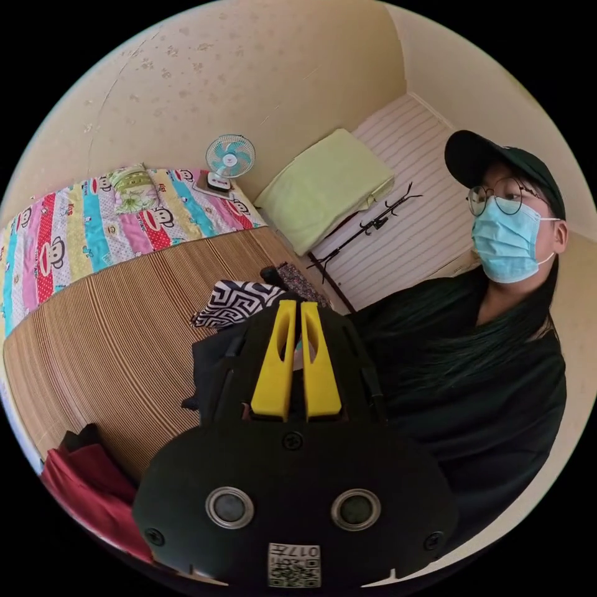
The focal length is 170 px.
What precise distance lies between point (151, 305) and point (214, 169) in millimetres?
1161

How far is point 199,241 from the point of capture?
33.81 inches

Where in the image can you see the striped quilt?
(94, 224)

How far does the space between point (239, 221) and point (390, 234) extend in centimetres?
182.3

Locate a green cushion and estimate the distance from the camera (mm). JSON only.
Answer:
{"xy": [323, 186], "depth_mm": 1827}

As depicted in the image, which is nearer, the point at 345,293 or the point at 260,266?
the point at 260,266

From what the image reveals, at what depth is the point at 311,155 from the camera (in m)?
1.71

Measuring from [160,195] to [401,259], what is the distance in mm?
2564

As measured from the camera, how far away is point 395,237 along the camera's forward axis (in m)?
1.97

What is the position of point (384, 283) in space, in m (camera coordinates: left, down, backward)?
(-1.143, -0.289, -2.262)

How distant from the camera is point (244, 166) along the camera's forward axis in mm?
1073

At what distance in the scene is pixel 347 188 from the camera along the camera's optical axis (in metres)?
1.75

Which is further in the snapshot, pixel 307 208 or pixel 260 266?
pixel 307 208

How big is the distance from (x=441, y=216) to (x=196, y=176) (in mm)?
2715

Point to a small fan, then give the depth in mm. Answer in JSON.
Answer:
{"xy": [229, 158], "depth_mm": 963}

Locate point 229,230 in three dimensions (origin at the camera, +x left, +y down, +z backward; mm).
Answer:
(484, -497, -1054)

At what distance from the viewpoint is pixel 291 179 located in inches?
74.07

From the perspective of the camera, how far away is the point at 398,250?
2022mm

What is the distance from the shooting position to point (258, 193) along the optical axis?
1976 millimetres
